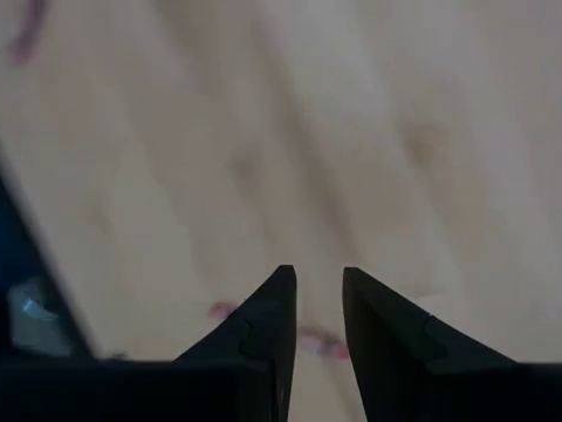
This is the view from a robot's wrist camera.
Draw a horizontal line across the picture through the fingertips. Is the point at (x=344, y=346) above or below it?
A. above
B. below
B
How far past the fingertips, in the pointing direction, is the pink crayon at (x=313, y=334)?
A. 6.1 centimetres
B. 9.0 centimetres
B
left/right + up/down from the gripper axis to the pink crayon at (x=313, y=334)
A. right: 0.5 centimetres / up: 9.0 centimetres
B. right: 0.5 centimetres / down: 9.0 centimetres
B
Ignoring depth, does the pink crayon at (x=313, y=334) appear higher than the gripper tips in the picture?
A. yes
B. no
B
